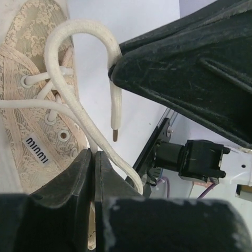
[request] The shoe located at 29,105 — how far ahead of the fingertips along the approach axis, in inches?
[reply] 1.3 in
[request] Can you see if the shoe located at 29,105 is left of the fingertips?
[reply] yes
